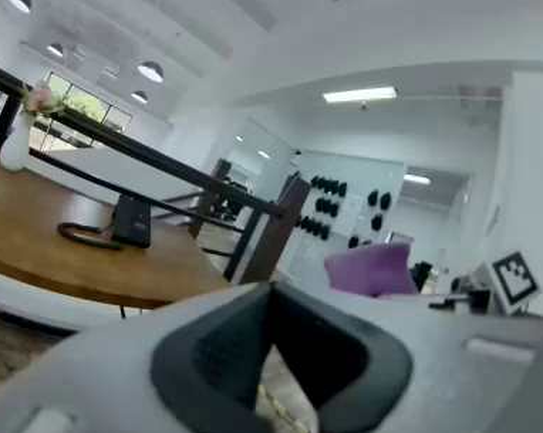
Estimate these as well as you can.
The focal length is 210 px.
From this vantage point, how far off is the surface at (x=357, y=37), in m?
1.58

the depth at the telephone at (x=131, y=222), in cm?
76

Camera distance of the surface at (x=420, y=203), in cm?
393

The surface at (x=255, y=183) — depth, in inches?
194

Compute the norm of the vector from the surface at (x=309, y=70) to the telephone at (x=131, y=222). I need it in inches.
87

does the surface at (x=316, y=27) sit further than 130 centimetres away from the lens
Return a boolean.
true

